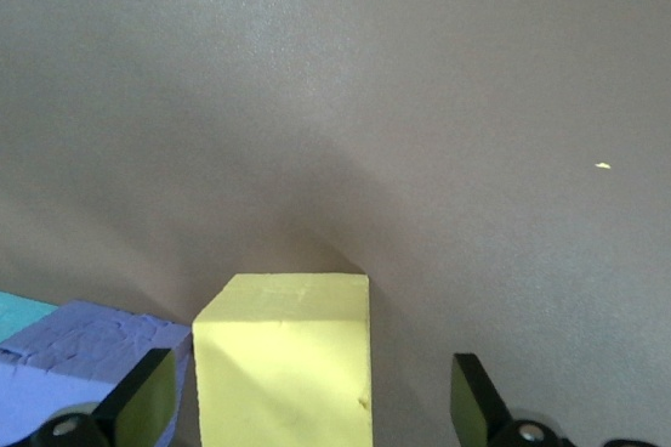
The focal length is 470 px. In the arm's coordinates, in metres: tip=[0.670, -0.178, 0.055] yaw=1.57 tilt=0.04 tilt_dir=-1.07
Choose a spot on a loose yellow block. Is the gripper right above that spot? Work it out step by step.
Loose yellow block: pixel (285, 383)
Spot straight below the gripper: (314, 377)
Offset right in the picture ≈ -0.010 m
Offset up in the picture ≈ -0.002 m
Picture right, in the arm's axes = (cos(yaw), sin(yaw)) = (cos(1.57), sin(1.57)) = (0.001, 1.000)
Picture up, in the arm's axes = (-sin(yaw), cos(yaw)) = (-1.000, 0.001)
Move = offset right × picture right + offset up × picture up = -0.010 × (0.001, 1.000) + (-0.002) × (-1.000, 0.001) = (0.002, -0.010) m
Target = tip + move = (0.670, -0.178) + (0.002, -0.010) = (0.672, -0.188) m
Distance to move = √(0.002² + (-0.010)²) = 0.010 m
Lined up (within 0.02 m)? 0.010 < 0.02, so yes
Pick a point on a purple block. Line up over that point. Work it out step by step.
Purple block: pixel (67, 369)
Spot straight below the gripper: (314, 377)
Offset right in the picture ≈ -0.093 m
Offset up in the picture ≈ 0.000 m
Picture right, in the arm's axes = (cos(yaw), sin(yaw)) = (cos(1.57), sin(1.57)) = (0.001, 1.000)
Picture up, in the arm's axes = (-sin(yaw), cos(yaw)) = (-1.000, 0.001)
Move = offset right × picture right + offset up × picture up = -0.093 × (0.001, 1.000) + 0.000 × (-1.000, 0.001) = (0.000, -0.093) m
Target = tip + move = (0.670, -0.178) + (0.000, -0.093) = (0.670, -0.271) m
Distance to move = √(0.000² + (-0.093)²) = 0.093 m
Already lined up (within 0.02 m)? 0.093 ≥ 0.02, so no
